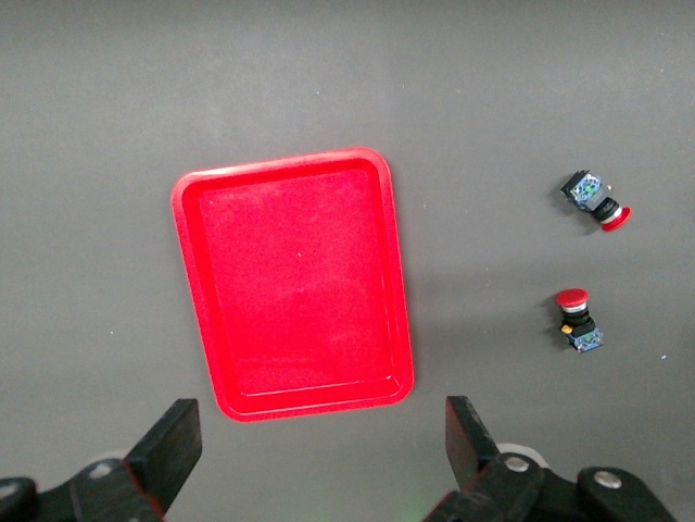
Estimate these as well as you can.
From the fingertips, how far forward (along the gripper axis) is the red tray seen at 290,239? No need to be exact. Roughly 0.38 meters
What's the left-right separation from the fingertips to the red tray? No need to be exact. Left 0.07 meters
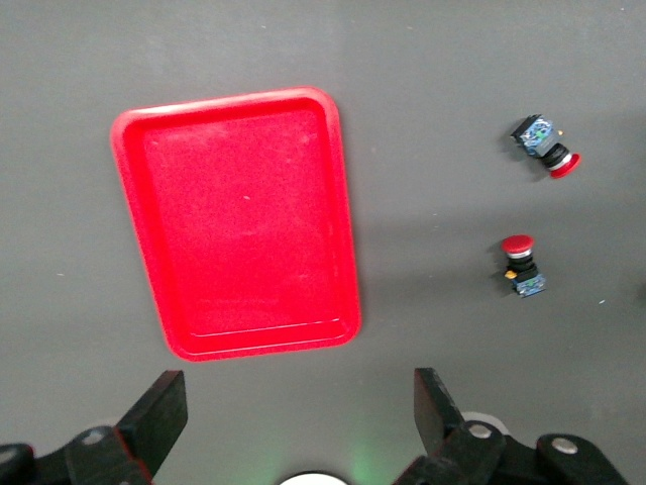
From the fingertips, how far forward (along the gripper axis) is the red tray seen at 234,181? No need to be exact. Roughly 0.34 meters
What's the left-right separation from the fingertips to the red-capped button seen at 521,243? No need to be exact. Right 0.26 meters
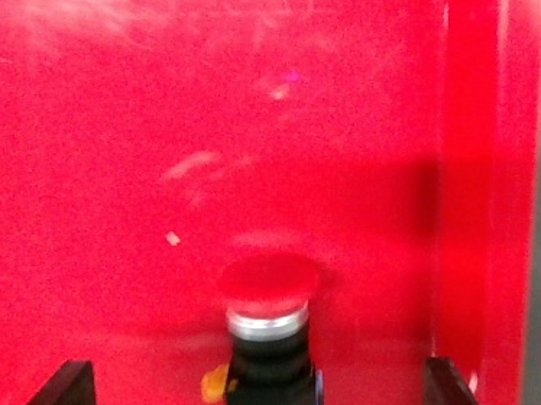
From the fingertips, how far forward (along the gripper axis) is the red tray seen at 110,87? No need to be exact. Roughly 0.05 meters
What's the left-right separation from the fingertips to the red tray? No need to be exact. Left 0.06 meters
